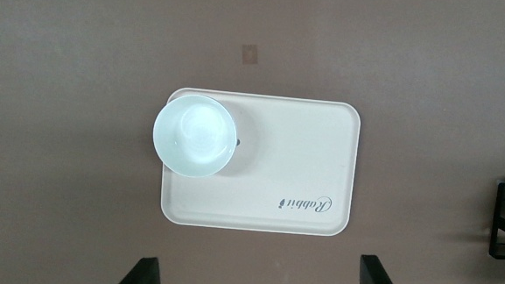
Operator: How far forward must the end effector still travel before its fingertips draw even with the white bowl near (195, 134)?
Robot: ~36.4 centimetres
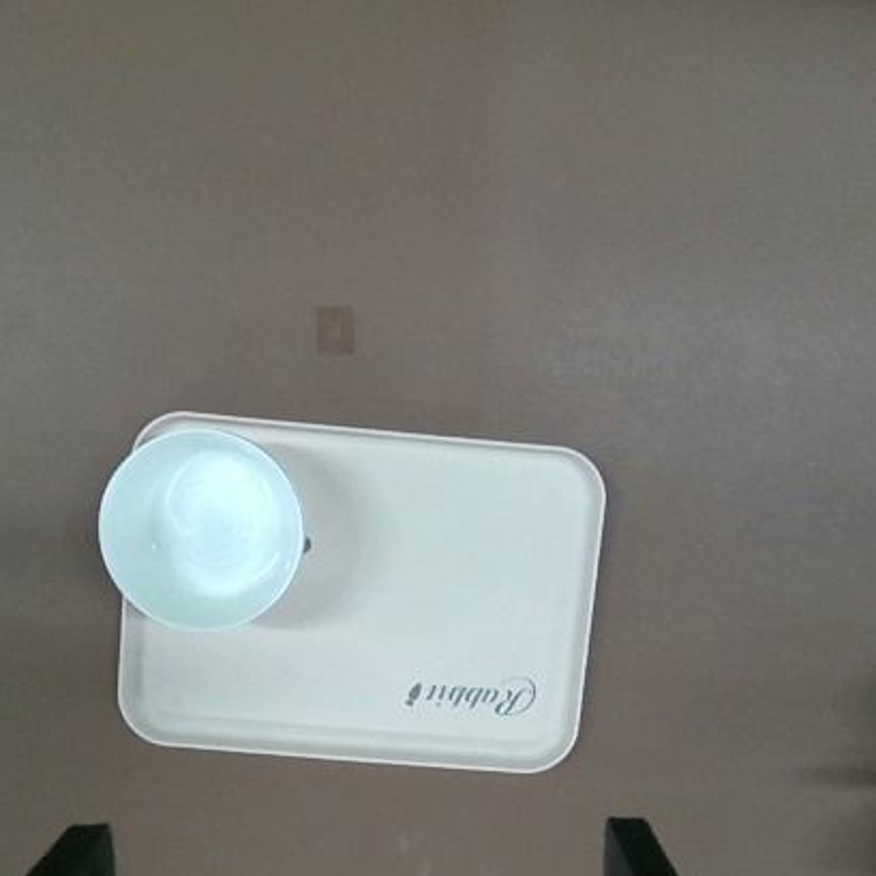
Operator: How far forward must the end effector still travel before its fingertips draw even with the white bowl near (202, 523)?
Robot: ~36.4 centimetres
